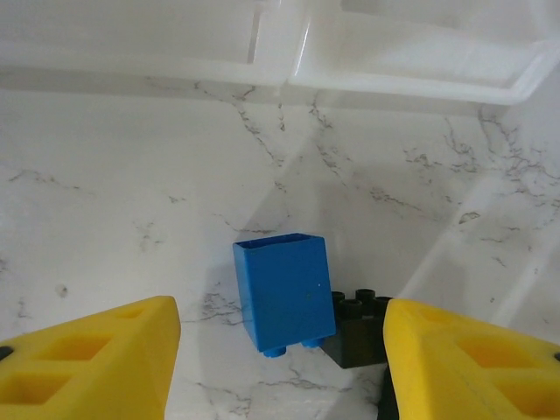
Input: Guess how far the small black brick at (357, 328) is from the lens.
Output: roughly 13.5 cm
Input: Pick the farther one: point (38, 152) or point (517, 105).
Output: point (517, 105)
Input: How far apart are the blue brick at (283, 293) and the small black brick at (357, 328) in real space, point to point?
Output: roughly 3.4 cm
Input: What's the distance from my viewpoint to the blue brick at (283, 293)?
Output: roughly 12.7 cm
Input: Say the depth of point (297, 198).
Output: roughly 16.3 cm
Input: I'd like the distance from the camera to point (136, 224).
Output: roughly 14.3 cm
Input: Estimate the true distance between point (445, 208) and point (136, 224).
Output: roughly 15.7 cm
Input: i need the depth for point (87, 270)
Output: roughly 13.8 cm
